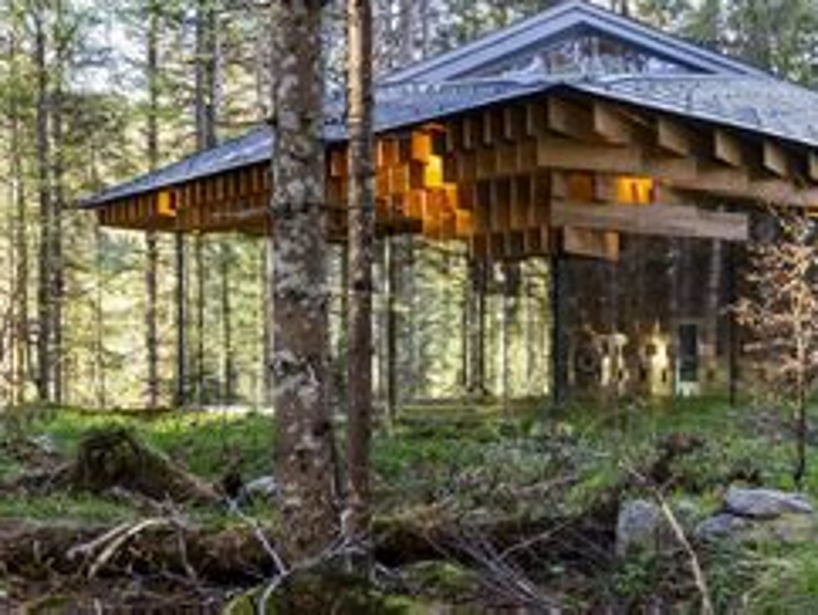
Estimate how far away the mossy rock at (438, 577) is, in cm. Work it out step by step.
Edges: (400, 576), (476, 583)
True size ~ 29.8 cm
Size in the image = sqrt((476 - 400)**2 + (583 - 576)**2) = 76 px
Focal length ~ 1050 px
Distance from the camera = focal length * true size / size in the image = 1050 * 29.8 / 76 = 411.7 cm
